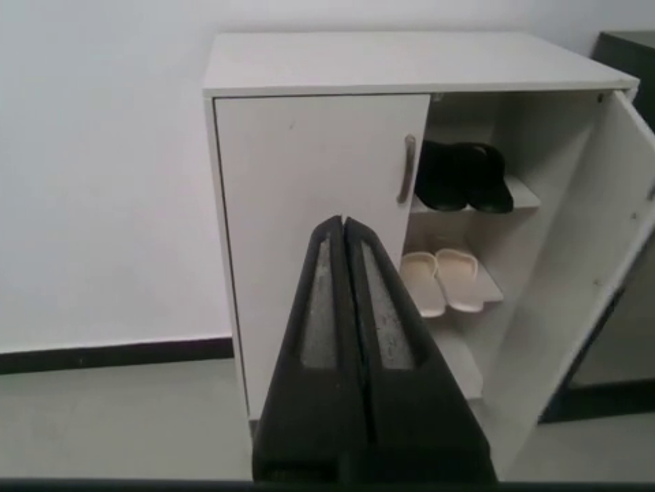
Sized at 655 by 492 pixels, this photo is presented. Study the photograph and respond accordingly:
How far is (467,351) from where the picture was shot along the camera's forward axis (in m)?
1.051

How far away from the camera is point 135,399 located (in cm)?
105.6

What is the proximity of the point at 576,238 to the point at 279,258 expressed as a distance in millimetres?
436

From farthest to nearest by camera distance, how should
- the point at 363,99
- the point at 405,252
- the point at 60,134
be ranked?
1. the point at 405,252
2. the point at 60,134
3. the point at 363,99

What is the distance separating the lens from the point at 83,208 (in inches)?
33.66

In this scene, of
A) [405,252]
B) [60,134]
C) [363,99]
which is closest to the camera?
[363,99]

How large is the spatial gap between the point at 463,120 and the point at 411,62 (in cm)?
33.8

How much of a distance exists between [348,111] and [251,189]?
150mm

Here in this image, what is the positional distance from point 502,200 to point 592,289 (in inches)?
7.37

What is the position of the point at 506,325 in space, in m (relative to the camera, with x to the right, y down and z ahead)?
(0.343, 0.153, 0.873)

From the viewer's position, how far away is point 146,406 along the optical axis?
1047 mm

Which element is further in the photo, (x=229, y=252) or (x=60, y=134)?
(x=60, y=134)

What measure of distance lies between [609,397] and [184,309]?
1.019m

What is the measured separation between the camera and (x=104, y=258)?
930 mm

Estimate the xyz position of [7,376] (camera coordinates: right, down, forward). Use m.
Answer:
(-0.797, 0.325, 1.072)

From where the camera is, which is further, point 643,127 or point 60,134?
point 60,134

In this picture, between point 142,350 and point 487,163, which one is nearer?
point 487,163

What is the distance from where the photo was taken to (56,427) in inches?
39.18

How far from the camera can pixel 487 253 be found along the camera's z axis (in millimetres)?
942

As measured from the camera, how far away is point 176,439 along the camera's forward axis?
0.996 meters

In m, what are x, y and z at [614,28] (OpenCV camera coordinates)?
(0.517, -0.392, 0.834)

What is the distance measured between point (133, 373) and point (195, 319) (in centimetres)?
22.4

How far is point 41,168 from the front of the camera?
2.615 ft
